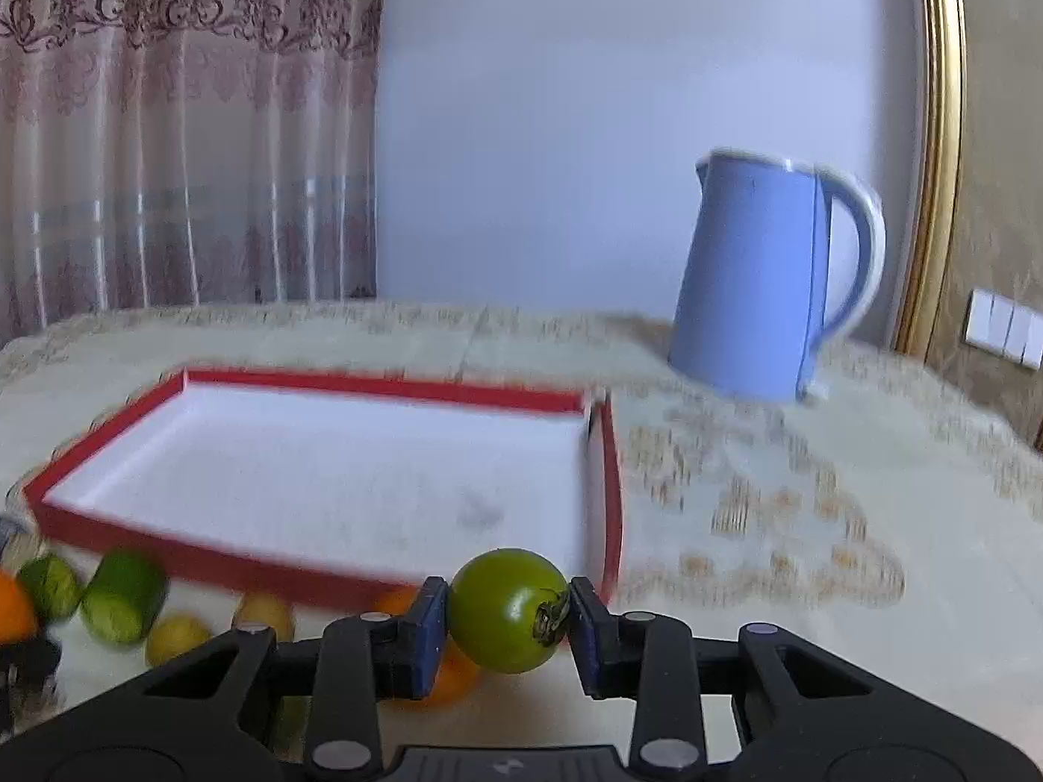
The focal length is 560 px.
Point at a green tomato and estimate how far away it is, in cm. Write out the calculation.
Position in the image: (508, 608)
Edges: (501, 674), (514, 548)
Size in the image = √((514 - 501)² + (674 - 548)²) = 127 px
Real size ≈ 3.1 cm
Distance = focal length × real size / size in the image = 560 × 3.1 / 127 = 13.7 cm
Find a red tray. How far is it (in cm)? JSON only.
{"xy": [139, 536], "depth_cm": 21.0}
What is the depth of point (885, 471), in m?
0.37
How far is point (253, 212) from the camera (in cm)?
103.8
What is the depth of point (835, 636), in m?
0.22
